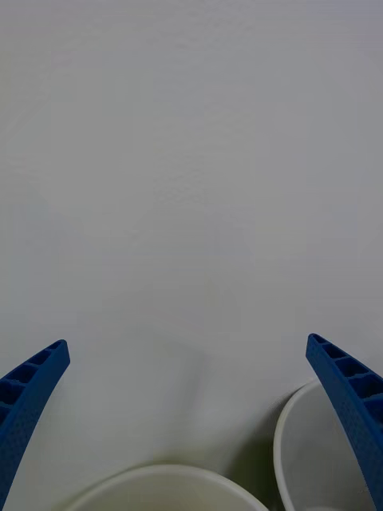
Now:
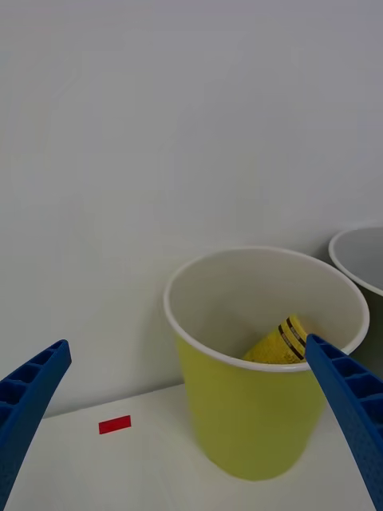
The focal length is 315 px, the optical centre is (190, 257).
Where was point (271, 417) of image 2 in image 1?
out of view
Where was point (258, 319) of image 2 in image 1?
out of view
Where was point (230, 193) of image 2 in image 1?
[103, 409]
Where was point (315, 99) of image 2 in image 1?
[233, 246]
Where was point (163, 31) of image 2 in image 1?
out of view
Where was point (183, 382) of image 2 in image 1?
out of view
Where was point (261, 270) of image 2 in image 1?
[171, 500]
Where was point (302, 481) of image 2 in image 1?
out of view
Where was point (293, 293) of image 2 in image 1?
out of view
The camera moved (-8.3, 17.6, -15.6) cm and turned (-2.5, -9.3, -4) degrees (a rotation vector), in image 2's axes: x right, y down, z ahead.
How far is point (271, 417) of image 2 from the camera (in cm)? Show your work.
In image 1: out of view, so can't triangulate
Estimated depth ≈ 30.0 cm
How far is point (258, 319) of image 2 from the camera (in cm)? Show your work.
In image 1: out of view, so can't triangulate
Estimated depth ≈ 46.3 cm
